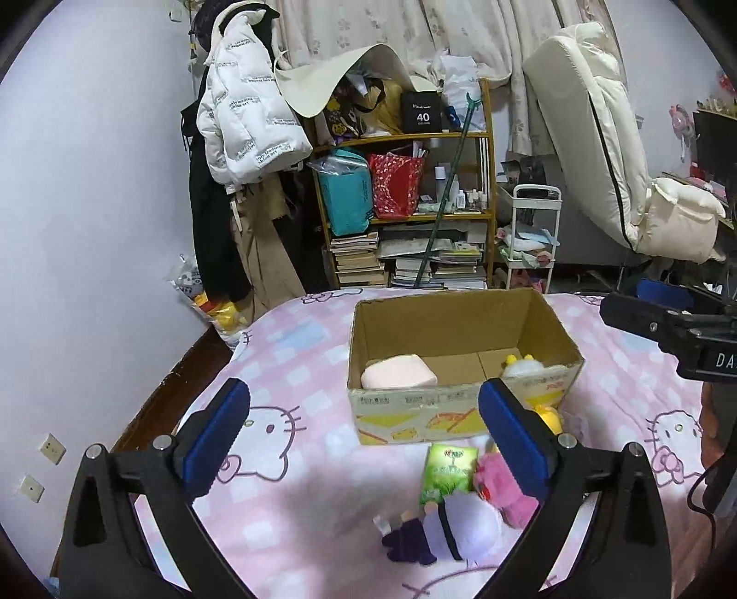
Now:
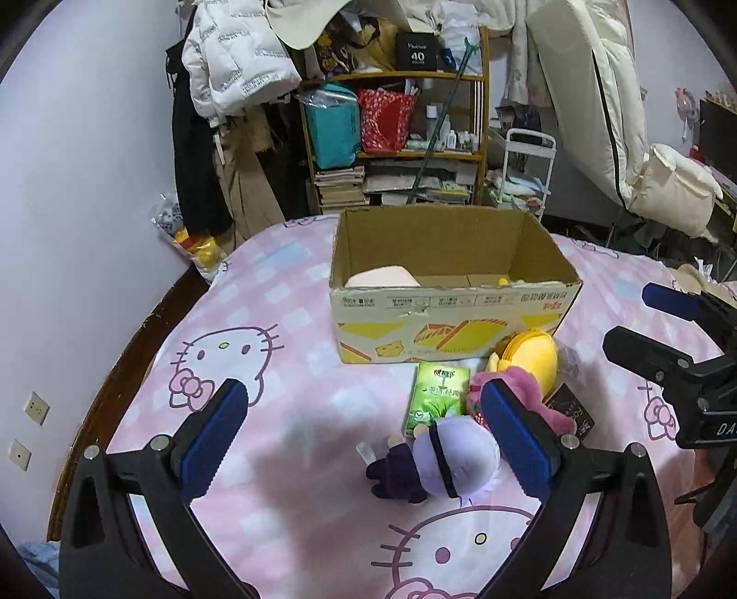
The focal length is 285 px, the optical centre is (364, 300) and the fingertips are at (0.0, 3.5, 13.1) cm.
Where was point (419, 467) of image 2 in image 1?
[429, 536]
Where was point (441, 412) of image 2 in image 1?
[450, 489]
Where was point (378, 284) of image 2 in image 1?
[391, 384]
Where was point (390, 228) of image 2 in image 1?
[403, 317]
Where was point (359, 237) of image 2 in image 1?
[375, 328]
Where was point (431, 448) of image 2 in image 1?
[439, 521]
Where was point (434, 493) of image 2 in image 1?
[441, 557]
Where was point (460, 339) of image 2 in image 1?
[469, 422]
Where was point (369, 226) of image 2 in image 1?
[383, 317]
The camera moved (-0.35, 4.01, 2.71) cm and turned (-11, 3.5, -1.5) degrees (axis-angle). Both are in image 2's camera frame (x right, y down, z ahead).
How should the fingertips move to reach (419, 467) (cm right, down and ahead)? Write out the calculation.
In image 1: (429, 536)
Lens distortion: too large to triangulate
Estimated depth ≈ 18.4 cm
Right of the camera ≈ 4.1 cm
Down from the camera ≈ 12.5 cm
From the fingertips = (right, down, depth) − fingertips = (4.1, 12.5, 18.4) − (0.0, 3.5, 13.1) = (4.1, 9.0, 5.3) cm
Between the fingers? no
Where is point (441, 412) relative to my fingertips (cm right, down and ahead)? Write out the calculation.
In image 1: (450, 489)
Lens distortion: too large to triangulate
Estimated depth ≈ 23.2 cm
Right of the camera ≈ 6.9 cm
Down from the camera ≈ 9.9 cm
From the fingertips = (right, down, depth) − fingertips = (6.9, 9.9, 23.2) − (0.0, 3.5, 13.1) = (6.9, 6.4, 10.1) cm
Between the fingers? no
